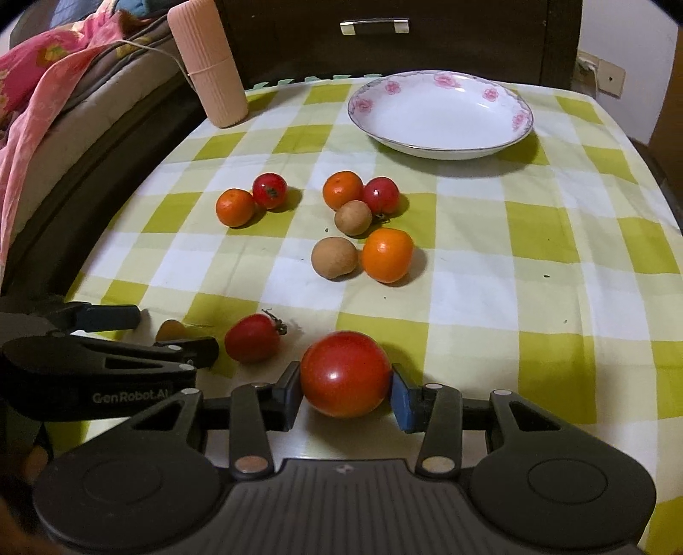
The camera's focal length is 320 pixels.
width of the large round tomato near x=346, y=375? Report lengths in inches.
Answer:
That'd be about 1.5 in.
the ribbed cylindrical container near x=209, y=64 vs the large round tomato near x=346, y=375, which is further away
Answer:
The more distant is the ribbed cylindrical container.
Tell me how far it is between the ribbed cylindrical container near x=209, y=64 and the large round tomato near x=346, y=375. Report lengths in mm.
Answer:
About 365 mm.
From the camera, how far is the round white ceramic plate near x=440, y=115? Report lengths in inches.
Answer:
The depth is 11.1 in.
